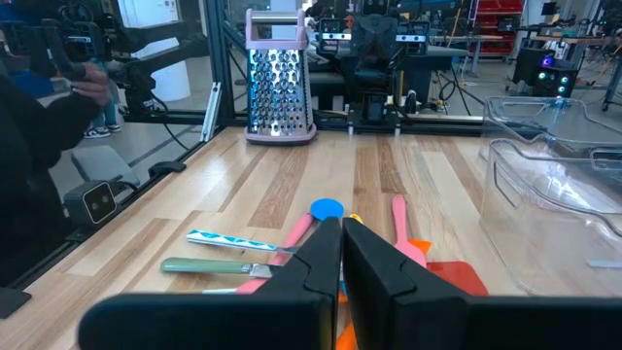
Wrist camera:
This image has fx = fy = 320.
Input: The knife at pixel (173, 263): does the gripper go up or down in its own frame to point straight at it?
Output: down
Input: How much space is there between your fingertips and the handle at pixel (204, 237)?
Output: approx. 30.3 cm
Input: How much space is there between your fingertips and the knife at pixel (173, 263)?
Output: approx. 28.2 cm
